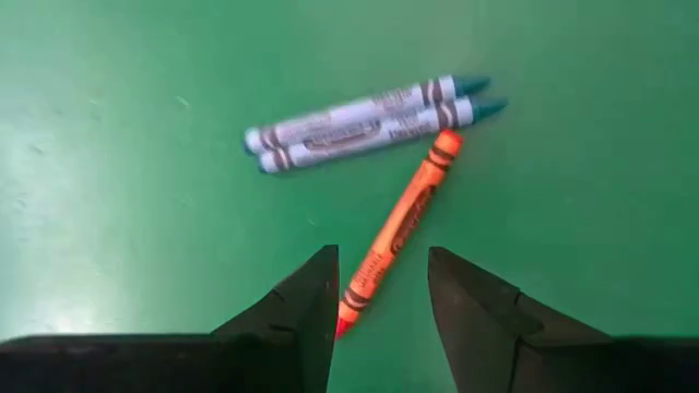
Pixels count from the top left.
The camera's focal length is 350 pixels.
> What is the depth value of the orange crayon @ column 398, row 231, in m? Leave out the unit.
0.127
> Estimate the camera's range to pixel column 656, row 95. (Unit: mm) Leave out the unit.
116
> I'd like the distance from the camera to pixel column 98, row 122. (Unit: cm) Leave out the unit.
14.9
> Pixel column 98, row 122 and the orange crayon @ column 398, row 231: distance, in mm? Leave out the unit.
134
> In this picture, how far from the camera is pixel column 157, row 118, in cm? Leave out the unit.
14.4
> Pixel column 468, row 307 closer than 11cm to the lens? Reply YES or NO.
YES
